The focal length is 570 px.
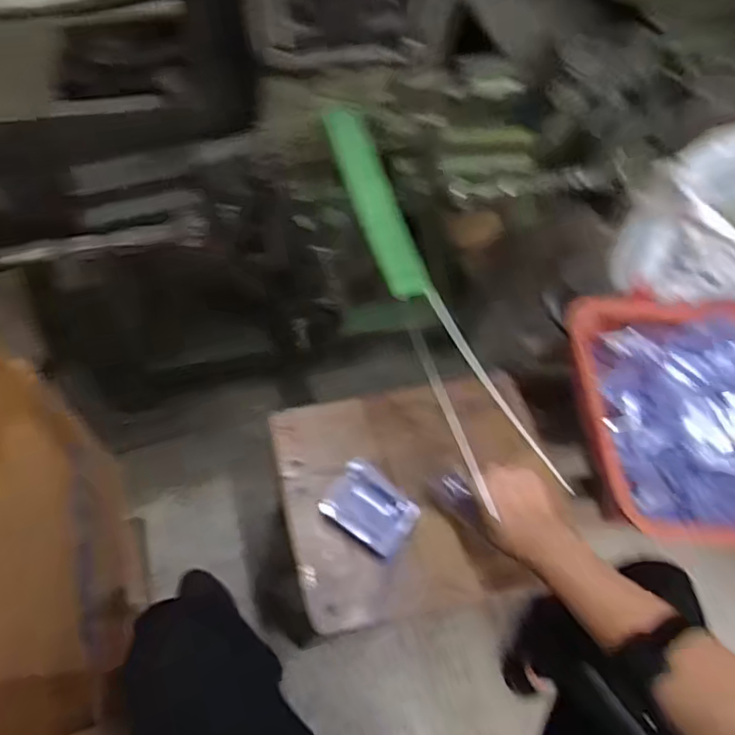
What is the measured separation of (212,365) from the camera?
42.90 inches

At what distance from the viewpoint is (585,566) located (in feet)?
1.668

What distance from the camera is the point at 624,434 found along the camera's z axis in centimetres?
91.9

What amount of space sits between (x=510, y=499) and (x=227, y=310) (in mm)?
994

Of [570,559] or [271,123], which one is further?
[271,123]

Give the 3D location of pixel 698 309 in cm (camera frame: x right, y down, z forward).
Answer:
(55.6, -10.2, 100.7)

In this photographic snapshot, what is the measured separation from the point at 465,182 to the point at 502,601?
73.4 cm

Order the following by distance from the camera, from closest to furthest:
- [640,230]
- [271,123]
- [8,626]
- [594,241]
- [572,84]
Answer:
[8,626] < [271,123] < [572,84] < [640,230] < [594,241]

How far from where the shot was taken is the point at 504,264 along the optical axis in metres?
1.237

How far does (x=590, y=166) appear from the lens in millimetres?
791

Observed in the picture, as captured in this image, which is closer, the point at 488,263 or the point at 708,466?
the point at 708,466

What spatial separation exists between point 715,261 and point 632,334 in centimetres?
16.4

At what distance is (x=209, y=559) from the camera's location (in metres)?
1.032

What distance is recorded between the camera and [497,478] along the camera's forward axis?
22.85 inches

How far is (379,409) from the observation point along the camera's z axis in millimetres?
731

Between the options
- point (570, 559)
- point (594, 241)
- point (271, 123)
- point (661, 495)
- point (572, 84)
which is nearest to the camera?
point (570, 559)

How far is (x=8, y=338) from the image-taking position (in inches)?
42.74

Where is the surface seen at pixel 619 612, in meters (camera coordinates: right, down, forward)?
(0.196, 0.192, 0.479)

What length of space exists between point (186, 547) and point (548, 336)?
96.5cm

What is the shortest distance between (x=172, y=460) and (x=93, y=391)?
0.227 metres

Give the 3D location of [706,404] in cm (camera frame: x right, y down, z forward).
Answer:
(53.0, 5.5, 94.9)

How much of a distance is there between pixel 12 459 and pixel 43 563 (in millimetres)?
105

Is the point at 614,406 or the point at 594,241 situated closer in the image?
the point at 614,406
